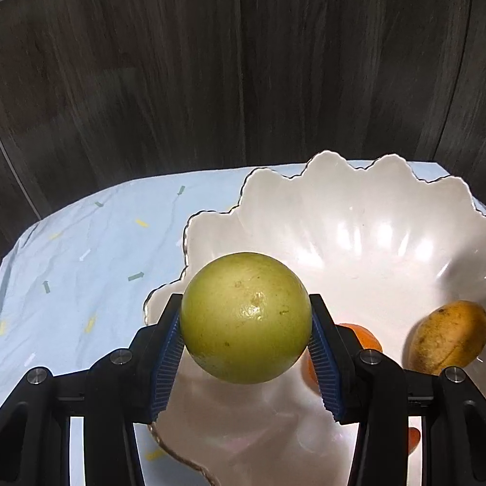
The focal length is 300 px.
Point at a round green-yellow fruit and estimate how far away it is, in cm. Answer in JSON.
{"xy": [247, 318], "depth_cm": 8.2}
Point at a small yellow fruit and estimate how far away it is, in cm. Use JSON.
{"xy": [453, 335], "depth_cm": 14.5}
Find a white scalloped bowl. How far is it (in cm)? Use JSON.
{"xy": [388, 246], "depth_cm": 23.0}
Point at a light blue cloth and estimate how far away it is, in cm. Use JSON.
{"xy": [73, 285], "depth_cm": 22.5}
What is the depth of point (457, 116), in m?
0.302
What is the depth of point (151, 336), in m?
0.083
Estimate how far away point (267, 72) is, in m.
0.488
